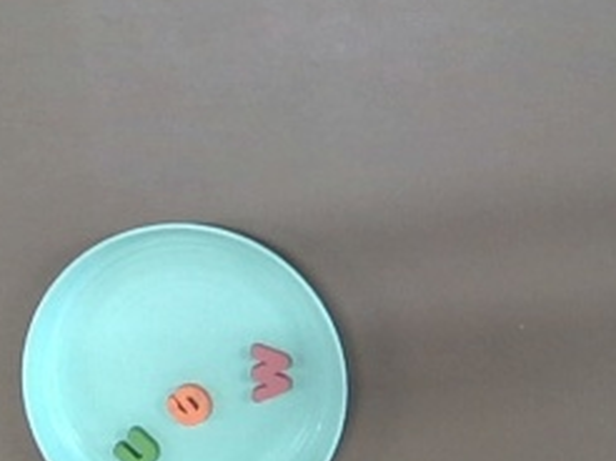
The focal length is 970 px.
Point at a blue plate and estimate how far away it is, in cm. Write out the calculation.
Pixel: (181, 352)
Edges: (23, 383), (346, 383)
Size in the image = 346 − 23 = 323 px
Actual size ≈ 19.8 cm
Distance from the camera = focal length × actual size ÷ size in the image = 970 × 19.8 ÷ 323 = 59.5 cm
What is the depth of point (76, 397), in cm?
61.0
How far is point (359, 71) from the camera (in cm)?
57.5
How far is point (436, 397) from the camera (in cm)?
59.1
